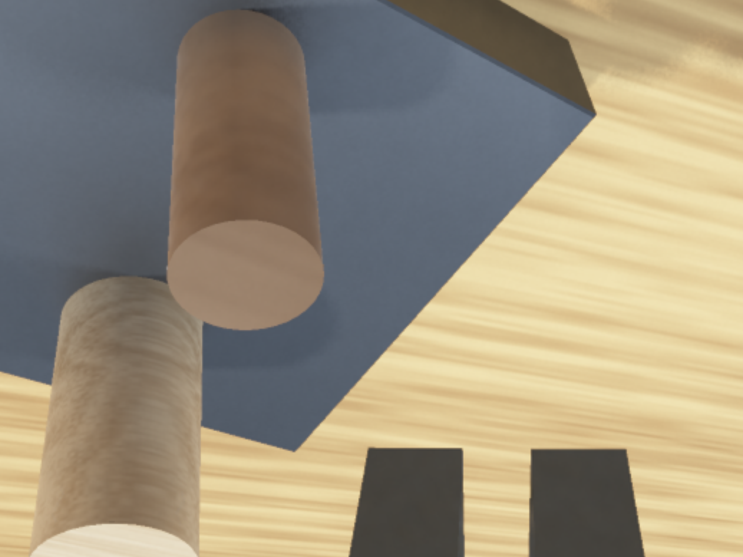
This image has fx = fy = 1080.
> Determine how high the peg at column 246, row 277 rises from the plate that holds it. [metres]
0.042 m
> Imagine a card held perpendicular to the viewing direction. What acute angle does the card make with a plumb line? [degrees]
45 degrees
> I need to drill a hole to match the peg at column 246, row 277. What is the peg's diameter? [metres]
0.017 m
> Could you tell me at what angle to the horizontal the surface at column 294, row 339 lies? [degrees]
0 degrees
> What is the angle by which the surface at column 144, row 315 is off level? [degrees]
90 degrees
